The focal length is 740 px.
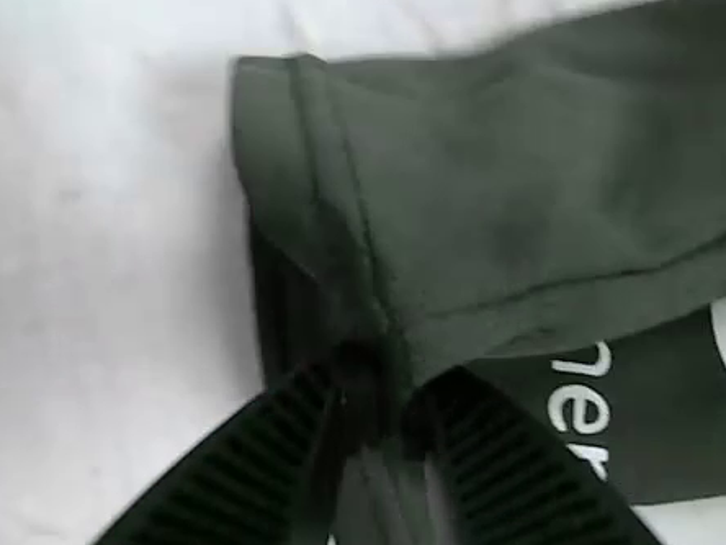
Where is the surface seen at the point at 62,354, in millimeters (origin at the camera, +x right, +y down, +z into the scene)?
(-82, 22, 212)

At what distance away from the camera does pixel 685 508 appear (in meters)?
0.185

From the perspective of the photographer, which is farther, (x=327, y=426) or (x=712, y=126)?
(x=712, y=126)

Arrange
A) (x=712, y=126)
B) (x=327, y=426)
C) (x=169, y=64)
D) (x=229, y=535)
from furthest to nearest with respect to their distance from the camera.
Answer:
1. (x=169, y=64)
2. (x=712, y=126)
3. (x=327, y=426)
4. (x=229, y=535)

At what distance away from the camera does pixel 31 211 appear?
21.1 cm

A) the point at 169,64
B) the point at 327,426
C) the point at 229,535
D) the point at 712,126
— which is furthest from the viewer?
the point at 169,64

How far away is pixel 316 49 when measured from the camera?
7.63 inches

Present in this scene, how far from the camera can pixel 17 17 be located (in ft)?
0.683

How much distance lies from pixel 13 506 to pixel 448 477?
16.5 cm

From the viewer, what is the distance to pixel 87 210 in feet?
0.683

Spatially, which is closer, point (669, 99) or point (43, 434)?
point (669, 99)

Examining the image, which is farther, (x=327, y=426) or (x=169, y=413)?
(x=169, y=413)

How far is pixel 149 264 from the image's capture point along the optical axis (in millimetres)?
206

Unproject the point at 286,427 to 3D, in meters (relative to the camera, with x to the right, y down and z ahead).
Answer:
(-0.011, 0.023, 0.110)

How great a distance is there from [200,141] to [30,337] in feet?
0.238

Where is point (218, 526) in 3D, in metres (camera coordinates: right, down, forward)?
(-0.017, 0.030, 0.090)

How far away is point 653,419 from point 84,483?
0.153 metres

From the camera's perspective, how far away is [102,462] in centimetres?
21.2

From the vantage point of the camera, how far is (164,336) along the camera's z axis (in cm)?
20.7

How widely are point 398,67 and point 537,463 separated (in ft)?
0.383

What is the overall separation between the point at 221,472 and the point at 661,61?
0.139 metres

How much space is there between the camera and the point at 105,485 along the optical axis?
213 mm
